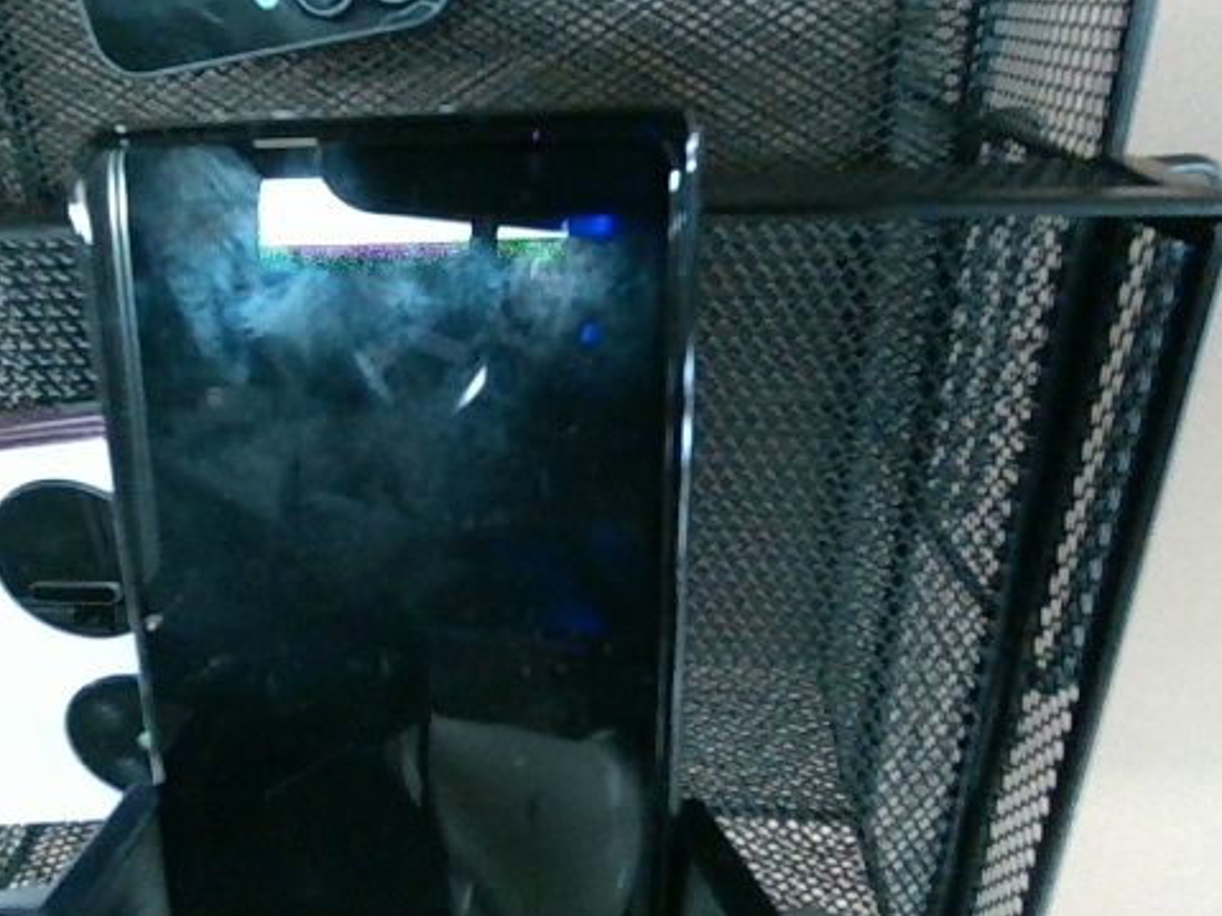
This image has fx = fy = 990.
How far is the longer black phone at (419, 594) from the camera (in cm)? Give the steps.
True span ≈ 6.9 cm
Endpoints: (129, 599), (677, 591)
Apparent span = √((677 − 129)² + (599 − 591)²) = 548 px
Depth = focal length × true span / apparent span = 990 × 6.9 / 548 = 12.5 cm
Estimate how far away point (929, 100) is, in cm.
22.6
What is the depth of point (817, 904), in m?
0.258
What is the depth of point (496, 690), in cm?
12.6
